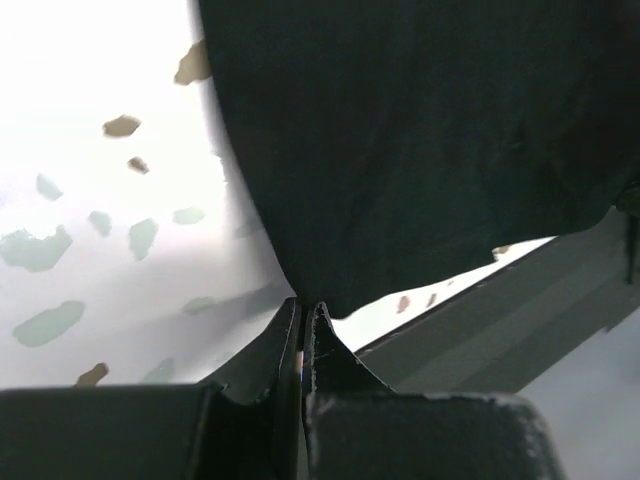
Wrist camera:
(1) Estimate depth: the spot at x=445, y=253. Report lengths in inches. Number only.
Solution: 7.9
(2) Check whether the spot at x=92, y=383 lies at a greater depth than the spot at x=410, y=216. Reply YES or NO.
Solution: NO.
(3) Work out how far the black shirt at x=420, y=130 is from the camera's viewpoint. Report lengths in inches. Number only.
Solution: 6.7
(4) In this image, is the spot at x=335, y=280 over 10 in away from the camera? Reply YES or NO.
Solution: NO.
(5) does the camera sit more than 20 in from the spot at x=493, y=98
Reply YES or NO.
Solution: NO.
